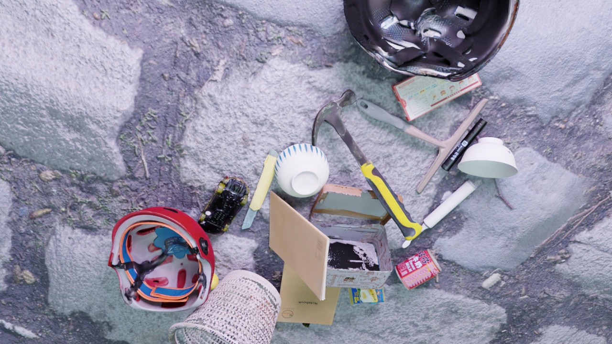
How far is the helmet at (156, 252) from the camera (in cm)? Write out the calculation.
Edge pixels: (107, 263), (215, 263)
Real span ~ 22.9 cm
Apparent span = 215 - 107 = 108 px
Focal length ~ 440 px
Distance from the camera = focal length * real span / apparent span = 440 * 22.9 / 108 = 93.3 cm
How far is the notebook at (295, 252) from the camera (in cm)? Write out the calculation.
Edge pixels: (271, 191), (323, 300)
Real span ~ 25.3 cm
Apparent span = sqrt((323 - 271)**2 + (300 - 191)**2) = 121 px
Distance from the camera = focal length * real span / apparent span = 440 * 25.3 / 121 = 92.0 cm
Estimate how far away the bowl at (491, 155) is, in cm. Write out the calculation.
Edge pixels: (457, 165), (516, 165)
Real span ~ 12.4 cm
Apparent span = 516 - 457 = 59 px
Distance from the camera = focal length * real span / apparent span = 440 * 12.4 / 59 = 92.5 cm
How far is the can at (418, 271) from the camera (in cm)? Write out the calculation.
Edge pixels: (399, 279), (436, 259)
Real span ~ 10.0 cm
Apparent span = sqrt((436 - 399)**2 + (279 - 259)**2) = 42 px
Distance from the camera = focal length * real span / apparent span = 440 * 10.0 / 42 = 104.8 cm
